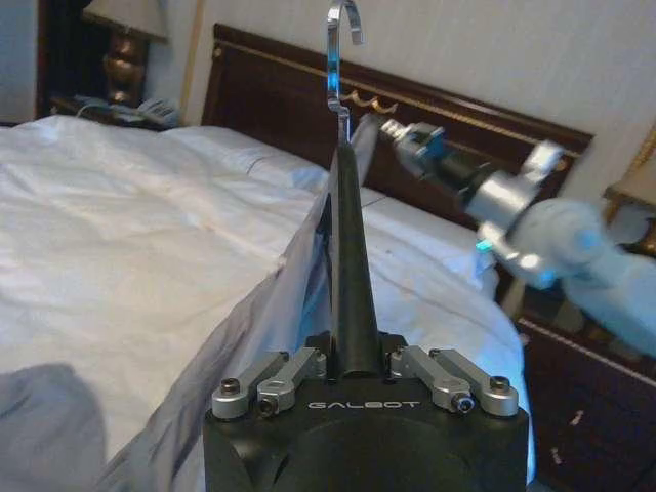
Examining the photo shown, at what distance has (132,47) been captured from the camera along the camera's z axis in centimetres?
231.6

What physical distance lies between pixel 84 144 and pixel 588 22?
6.316 feet

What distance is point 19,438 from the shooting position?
1.438 feet

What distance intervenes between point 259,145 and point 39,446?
6.102 ft

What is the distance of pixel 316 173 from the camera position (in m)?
1.980

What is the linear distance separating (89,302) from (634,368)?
1.461m

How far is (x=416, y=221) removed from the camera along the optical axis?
1620mm

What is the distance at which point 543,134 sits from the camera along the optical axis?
1.611 m

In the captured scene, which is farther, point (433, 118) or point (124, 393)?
point (433, 118)

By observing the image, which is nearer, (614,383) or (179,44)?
(614,383)

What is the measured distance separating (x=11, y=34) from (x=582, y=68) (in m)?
3.656

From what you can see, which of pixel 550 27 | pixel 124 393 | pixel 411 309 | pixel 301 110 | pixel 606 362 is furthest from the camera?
pixel 301 110

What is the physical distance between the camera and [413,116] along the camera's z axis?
1844mm

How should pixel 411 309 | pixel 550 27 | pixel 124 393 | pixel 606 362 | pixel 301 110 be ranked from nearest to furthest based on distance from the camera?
1. pixel 124 393
2. pixel 411 309
3. pixel 606 362
4. pixel 550 27
5. pixel 301 110

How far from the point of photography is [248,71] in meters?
2.180

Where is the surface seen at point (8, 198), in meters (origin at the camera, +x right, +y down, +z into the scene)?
(-0.761, -0.125, 0.943)

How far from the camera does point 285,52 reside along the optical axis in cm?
205.5

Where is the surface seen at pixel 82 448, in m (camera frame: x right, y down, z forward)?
(-0.281, 0.224, 0.452)

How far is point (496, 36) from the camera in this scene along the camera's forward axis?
1664 millimetres

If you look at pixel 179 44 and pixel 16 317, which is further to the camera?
pixel 179 44

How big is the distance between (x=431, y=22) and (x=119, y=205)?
4.968ft

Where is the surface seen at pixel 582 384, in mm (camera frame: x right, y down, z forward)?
(808, 429, 1283)

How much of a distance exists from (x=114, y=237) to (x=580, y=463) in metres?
1.586
